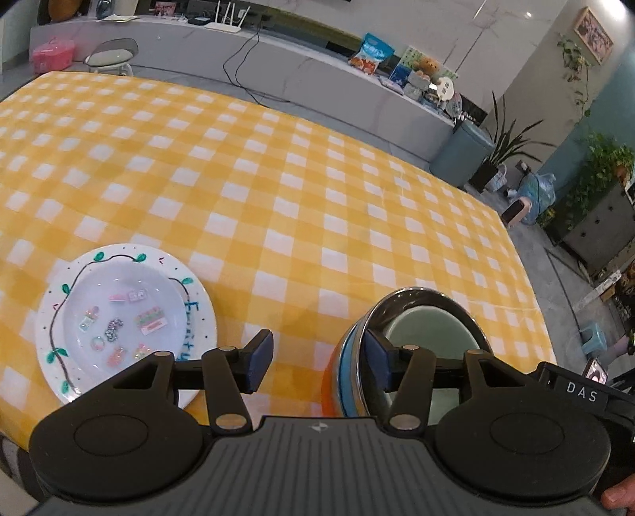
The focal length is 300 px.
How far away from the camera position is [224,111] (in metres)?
0.415

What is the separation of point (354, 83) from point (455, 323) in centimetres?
154.2

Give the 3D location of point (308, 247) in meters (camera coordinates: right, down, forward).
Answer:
(-0.011, -0.016, 0.310)

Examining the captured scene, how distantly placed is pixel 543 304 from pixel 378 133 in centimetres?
137.6

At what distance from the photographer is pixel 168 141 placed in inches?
12.80

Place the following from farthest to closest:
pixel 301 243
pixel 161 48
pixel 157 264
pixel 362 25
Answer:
1. pixel 362 25
2. pixel 161 48
3. pixel 301 243
4. pixel 157 264

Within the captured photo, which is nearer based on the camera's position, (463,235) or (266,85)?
(463,235)

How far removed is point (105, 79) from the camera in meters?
0.366

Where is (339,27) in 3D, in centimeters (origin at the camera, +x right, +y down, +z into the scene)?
(11.7, -133.8, 128.9)

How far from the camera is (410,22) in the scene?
1210mm

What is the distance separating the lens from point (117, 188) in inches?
9.94

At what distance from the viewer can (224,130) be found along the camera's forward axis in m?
0.384

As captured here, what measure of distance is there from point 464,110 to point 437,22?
2.106 ft

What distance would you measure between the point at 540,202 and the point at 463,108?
3.062ft

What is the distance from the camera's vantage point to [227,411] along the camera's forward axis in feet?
0.204

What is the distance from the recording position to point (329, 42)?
137.2cm

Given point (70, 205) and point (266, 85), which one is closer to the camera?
point (70, 205)

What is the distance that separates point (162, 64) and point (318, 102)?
3.079 feet

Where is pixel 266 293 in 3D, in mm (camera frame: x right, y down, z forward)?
(-45, 26, 259)

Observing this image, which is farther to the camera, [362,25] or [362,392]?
[362,25]

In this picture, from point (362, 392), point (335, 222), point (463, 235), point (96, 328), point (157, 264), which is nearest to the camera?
point (362, 392)

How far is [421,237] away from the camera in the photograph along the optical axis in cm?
40.9

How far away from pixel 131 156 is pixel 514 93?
2.170 m
